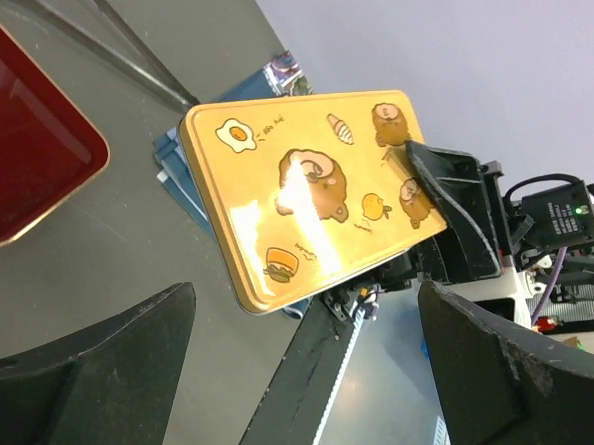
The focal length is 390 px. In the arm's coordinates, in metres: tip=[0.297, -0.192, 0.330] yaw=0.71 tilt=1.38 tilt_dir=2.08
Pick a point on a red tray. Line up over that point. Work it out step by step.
Red tray: pixel (40, 149)
Going straight down, the gripper lands at: (52, 359)
Gap right in the picture: about -0.061 m
Gap up in the picture: about 0.192 m
Picture right, in the arm's axes = (cos(yaw), sin(yaw)) = (cos(0.71), sin(0.71)) = (0.758, 0.652)
Picture up, in the arm's axes = (-sin(yaw), cos(yaw)) = (-0.652, 0.758)
Move = gap right * picture right + gap up * picture up = -0.061 * (0.758, 0.652) + 0.192 * (-0.652, 0.758) = (-0.171, 0.106) m
Goal = tip + move = (0.297, -0.192) + (-0.171, 0.106) = (0.126, -0.086) m
Length of the move = sqrt((-0.171)^2 + 0.106^2) = 0.201 m
Already lined up (within 0.02 m)? 0.201 >= 0.02, so no
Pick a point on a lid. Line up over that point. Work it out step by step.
Lid: pixel (311, 200)
Going straight down, the gripper lands at: (52, 359)
Gap right in the picture: about 0.045 m
Gap up in the picture: about 0.074 m
Picture right, in the arm's axes = (cos(yaw), sin(yaw)) = (cos(0.71), sin(0.71)) = (0.758, 0.652)
Picture up, in the arm's axes = (-sin(yaw), cos(yaw)) = (-0.652, 0.758)
Move = gap right * picture right + gap up * picture up = 0.045 * (0.758, 0.652) + 0.074 * (-0.652, 0.758) = (-0.014, 0.085) m
Goal = tip + move = (0.297, -0.192) + (-0.014, 0.085) = (0.283, -0.107) m
Length of the move = sqrt((-0.014)^2 + 0.085^2) = 0.086 m
Already lined up (within 0.02 m)? 0.086 >= 0.02, so no
